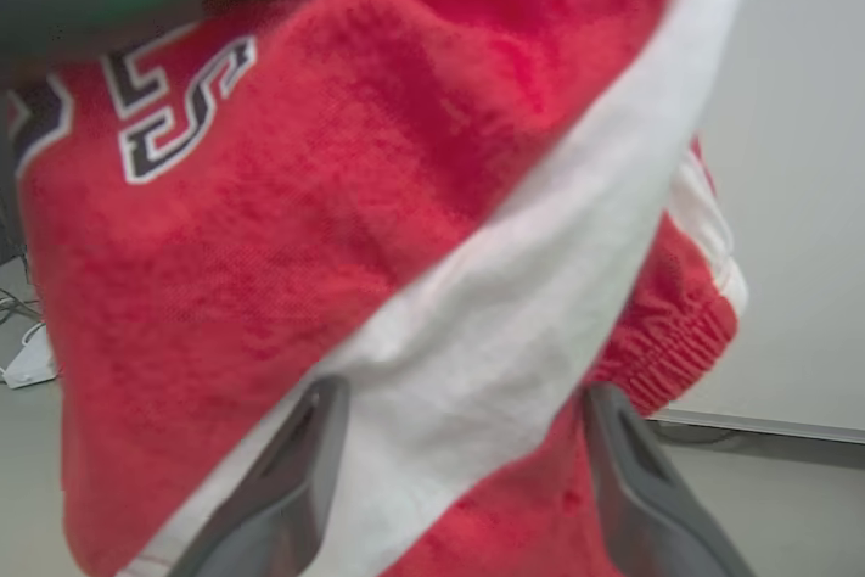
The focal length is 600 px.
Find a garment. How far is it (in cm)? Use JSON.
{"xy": [363, 186], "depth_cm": 8.4}
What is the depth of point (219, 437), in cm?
9.6
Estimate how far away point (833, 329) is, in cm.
62.4
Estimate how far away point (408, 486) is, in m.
0.10
